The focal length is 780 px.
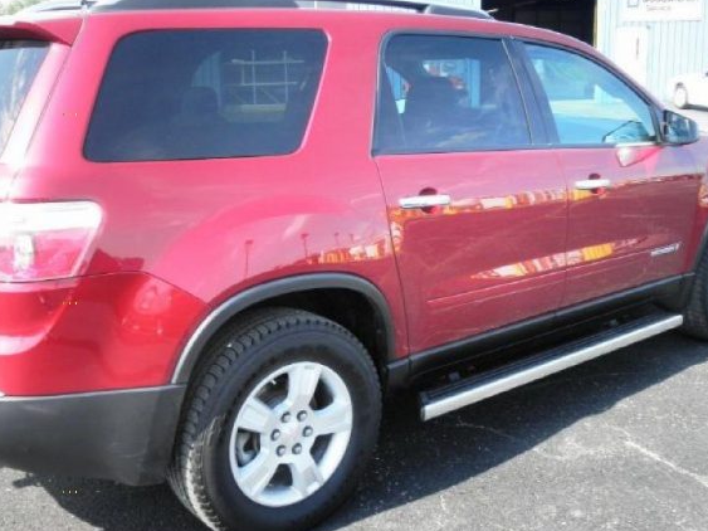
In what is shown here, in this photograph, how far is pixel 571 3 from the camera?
3767 cm

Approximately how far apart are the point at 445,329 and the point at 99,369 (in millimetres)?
1442

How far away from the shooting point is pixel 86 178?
2270 millimetres

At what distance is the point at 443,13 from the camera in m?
3.37

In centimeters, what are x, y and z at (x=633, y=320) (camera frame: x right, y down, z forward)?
(150, 29, 432)

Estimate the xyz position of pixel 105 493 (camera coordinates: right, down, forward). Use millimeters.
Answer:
(-998, 914, 3121)

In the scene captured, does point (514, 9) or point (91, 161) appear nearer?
point (91, 161)

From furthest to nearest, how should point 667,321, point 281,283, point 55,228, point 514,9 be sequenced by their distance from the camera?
1. point 514,9
2. point 667,321
3. point 281,283
4. point 55,228

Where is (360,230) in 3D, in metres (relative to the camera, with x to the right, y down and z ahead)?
(0.02, -0.12, 2.81)

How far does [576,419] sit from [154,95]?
252 cm

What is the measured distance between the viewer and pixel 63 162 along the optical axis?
2.26 m

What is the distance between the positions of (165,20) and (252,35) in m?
0.33

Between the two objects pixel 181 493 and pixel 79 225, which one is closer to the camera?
pixel 79 225

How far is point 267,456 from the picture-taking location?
2.75 meters

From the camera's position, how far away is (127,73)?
2.44 meters

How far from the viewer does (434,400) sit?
3.16m

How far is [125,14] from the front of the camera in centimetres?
247

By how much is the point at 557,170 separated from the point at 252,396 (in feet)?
5.88

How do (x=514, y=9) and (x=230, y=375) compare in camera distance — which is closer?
(x=230, y=375)

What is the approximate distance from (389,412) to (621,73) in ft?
7.02

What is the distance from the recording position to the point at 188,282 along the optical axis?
2.40 metres

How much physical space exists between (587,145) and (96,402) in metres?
2.60

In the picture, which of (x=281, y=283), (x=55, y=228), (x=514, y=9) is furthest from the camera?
(x=514, y=9)
